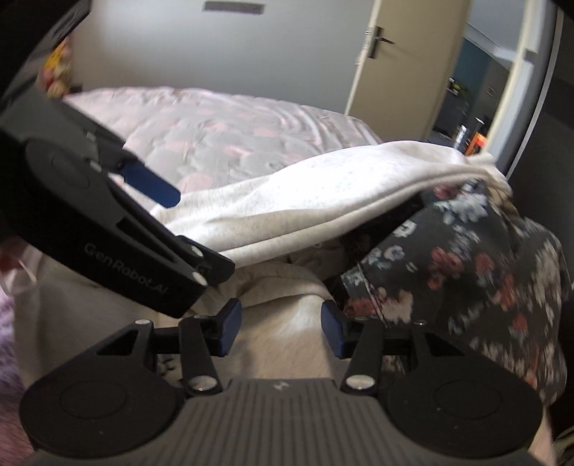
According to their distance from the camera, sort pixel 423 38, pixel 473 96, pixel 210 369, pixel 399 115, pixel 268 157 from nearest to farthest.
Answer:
pixel 210 369 < pixel 268 157 < pixel 423 38 < pixel 399 115 < pixel 473 96

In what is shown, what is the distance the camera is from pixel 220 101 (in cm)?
89.8

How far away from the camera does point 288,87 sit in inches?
68.75

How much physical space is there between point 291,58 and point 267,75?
22.1 centimetres

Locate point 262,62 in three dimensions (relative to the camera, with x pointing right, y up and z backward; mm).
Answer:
(-150, 1291, -1619)

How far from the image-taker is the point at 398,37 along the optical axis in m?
1.342

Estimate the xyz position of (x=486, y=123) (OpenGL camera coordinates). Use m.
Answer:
(3.045, 1.759, -2.852)

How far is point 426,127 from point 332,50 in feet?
3.389

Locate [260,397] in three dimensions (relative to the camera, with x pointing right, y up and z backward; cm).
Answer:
(-0.5, -3.5, -5.2)

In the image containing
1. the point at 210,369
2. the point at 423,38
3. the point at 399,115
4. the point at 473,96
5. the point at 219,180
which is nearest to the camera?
the point at 210,369

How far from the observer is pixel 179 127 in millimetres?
661

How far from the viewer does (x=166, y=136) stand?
0.603m

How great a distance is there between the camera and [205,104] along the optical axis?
85.2cm

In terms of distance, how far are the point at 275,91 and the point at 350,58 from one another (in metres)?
0.619

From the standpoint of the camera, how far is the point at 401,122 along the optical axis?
1.849 meters

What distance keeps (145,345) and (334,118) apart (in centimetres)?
110.8

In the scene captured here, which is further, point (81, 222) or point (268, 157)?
point (268, 157)

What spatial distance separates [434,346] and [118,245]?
112 mm

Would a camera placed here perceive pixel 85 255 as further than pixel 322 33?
No

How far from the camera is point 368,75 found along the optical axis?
155.8cm

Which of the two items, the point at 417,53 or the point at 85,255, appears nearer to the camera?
the point at 85,255

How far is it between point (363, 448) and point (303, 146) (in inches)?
28.28

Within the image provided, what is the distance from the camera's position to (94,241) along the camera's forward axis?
7.3 cm
